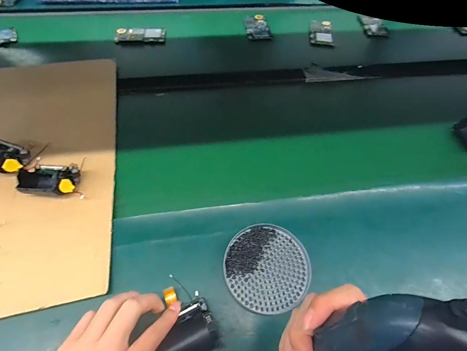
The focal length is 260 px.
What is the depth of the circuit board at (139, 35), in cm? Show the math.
Endpoints: (115, 35), (165, 34)
True size: about 13.0 cm
Size in the image = sqrt((165 - 115)^2 + (35 - 34)^2) = 50 px
Distance from the camera = focal length * true size / size in the image = 260 * 13.0 / 50 = 67.6 cm
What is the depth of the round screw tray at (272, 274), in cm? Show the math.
Endpoints: (267, 223), (267, 315)
True size: about 12.6 cm
Size in the image = 315 - 223 = 92 px
Distance from the camera = focal length * true size / size in the image = 260 * 12.6 / 92 = 35.6 cm
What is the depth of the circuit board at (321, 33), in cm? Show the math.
Endpoints: (323, 20), (323, 45)
True size: about 7.0 cm
Size in the image = 45 - 20 = 25 px
Distance from the camera = focal length * true size / size in the image = 260 * 7.0 / 25 = 72.8 cm
